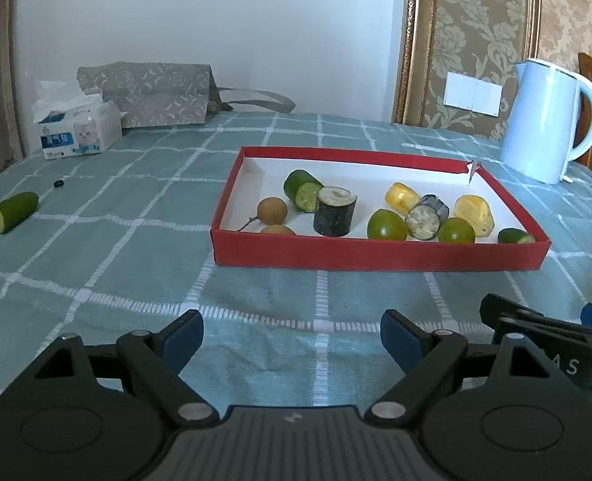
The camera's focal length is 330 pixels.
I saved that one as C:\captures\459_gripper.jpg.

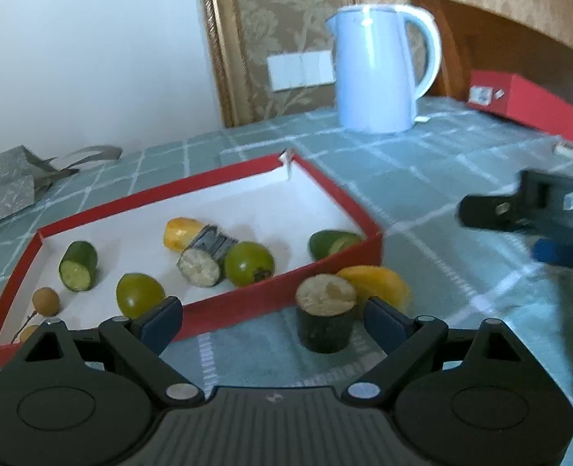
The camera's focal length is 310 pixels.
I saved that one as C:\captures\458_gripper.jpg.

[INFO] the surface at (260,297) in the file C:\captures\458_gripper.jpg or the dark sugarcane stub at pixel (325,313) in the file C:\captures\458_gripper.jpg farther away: surface at (260,297) in the file C:\captures\458_gripper.jpg
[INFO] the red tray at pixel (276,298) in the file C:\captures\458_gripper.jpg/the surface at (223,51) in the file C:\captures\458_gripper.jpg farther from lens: surface at (223,51) in the file C:\captures\458_gripper.jpg
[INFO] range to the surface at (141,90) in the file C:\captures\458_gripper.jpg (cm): 66.6
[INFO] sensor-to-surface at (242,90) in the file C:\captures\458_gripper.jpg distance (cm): 66.9
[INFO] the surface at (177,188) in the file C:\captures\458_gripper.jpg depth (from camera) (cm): 32.1
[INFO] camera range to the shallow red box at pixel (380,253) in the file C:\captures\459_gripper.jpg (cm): 24.4
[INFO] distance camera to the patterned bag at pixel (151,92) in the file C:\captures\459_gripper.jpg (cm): 53.2
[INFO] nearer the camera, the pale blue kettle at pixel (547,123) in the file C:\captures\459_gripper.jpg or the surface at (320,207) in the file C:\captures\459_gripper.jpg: surface at (320,207) in the file C:\captures\459_gripper.jpg
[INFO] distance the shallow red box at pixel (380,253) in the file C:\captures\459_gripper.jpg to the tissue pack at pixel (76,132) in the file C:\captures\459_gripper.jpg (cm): 49.3
